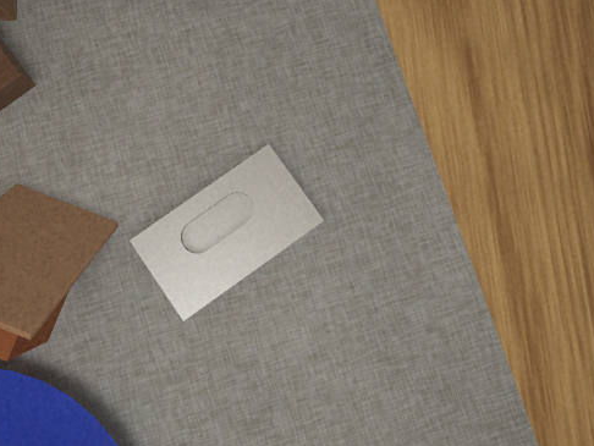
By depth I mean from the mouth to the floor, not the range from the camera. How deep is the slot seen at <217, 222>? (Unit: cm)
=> 0.6 cm.
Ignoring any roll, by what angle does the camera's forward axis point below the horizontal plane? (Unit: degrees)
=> 84°.
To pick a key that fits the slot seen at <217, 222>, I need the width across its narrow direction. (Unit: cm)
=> 2.1 cm.
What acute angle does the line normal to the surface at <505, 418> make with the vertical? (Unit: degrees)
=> 0°.
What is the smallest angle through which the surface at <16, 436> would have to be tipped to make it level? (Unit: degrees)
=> 21°.
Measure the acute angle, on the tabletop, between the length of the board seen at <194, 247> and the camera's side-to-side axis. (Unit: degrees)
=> 36°.
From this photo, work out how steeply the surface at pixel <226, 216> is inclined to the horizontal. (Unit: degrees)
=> 0°.
